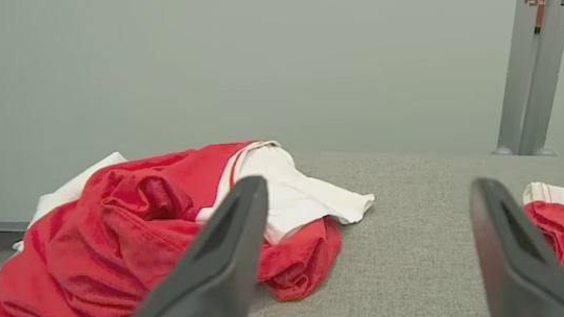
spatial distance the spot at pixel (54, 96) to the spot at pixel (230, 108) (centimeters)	27.8
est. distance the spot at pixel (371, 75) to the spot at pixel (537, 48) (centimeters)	24.6
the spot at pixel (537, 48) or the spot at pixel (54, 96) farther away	spot at pixel (54, 96)
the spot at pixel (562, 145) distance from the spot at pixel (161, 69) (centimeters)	63.3
